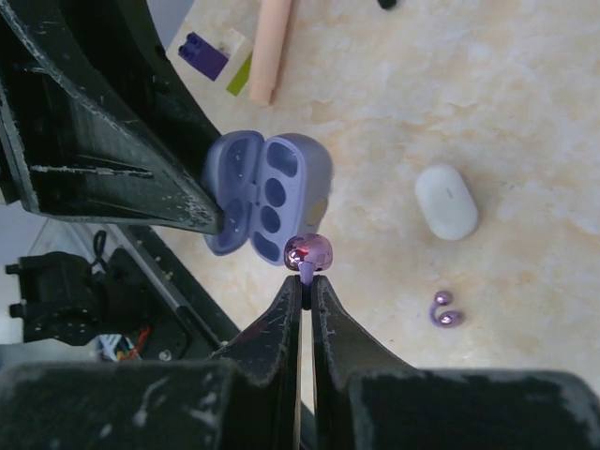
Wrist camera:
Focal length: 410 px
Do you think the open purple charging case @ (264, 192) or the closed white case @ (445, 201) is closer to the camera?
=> The open purple charging case, it seems.
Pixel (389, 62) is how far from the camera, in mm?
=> Around 405 millimeters.
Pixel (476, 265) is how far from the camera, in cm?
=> Roughly 32.1 centimeters.
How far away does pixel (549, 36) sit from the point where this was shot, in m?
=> I'd estimate 0.325 meters.
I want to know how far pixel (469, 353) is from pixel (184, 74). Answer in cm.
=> Best guess: 51.7 centimeters.
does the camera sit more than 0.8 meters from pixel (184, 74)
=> no
